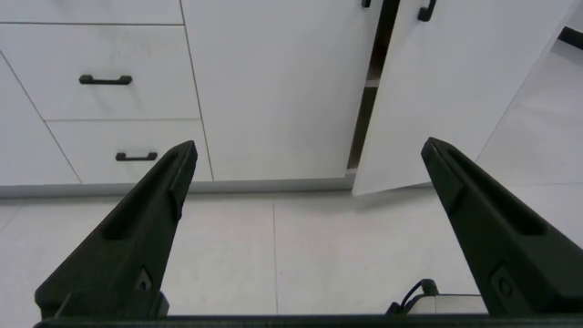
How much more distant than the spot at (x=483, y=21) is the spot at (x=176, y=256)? 0.172m
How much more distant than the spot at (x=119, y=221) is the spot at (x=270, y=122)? 0.673m
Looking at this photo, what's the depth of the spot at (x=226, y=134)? 0.770m
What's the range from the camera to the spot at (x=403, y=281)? 0.775m
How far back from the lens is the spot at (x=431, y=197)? 0.991m
